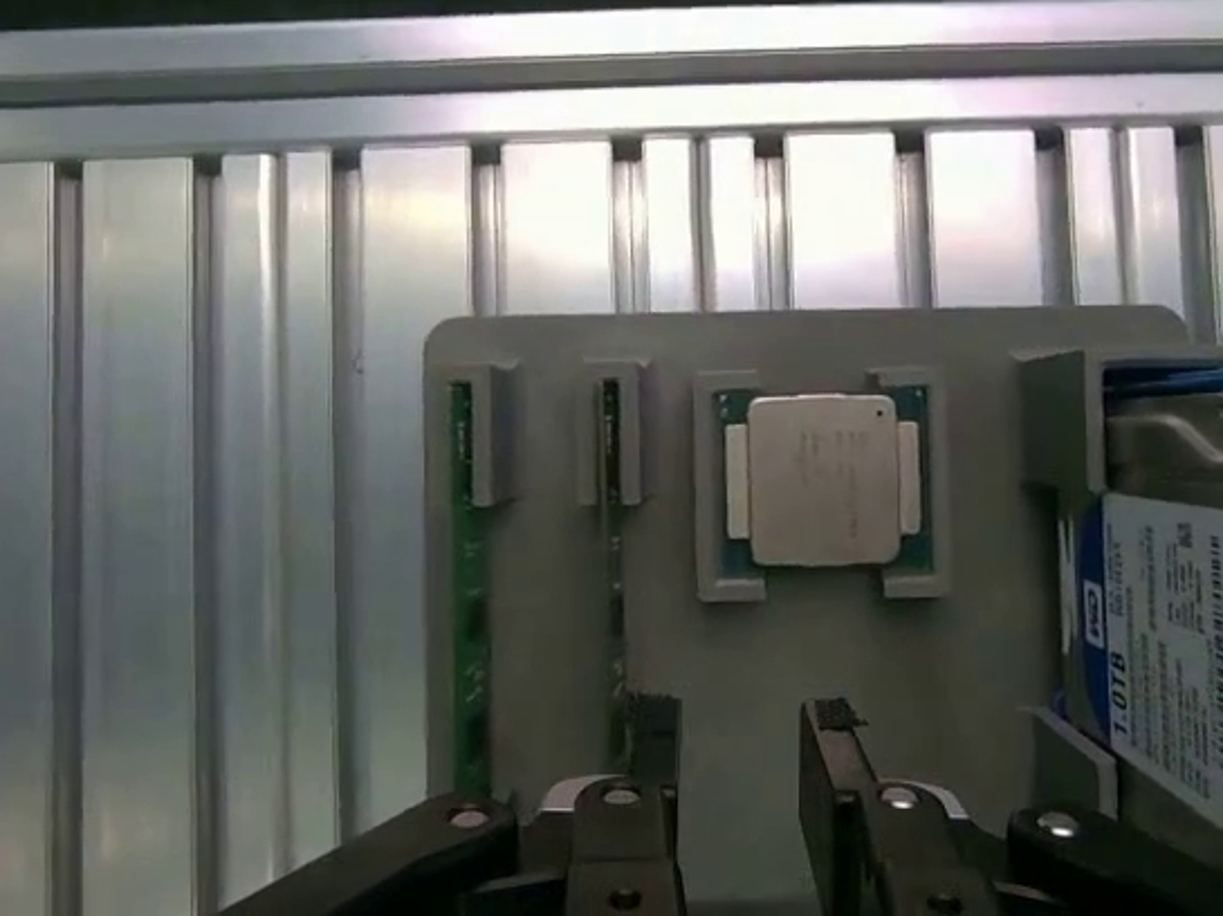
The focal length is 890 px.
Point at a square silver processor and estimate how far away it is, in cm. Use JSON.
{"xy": [822, 456], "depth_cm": 22.2}
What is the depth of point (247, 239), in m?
0.249
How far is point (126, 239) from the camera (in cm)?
24.8
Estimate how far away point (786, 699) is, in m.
0.231
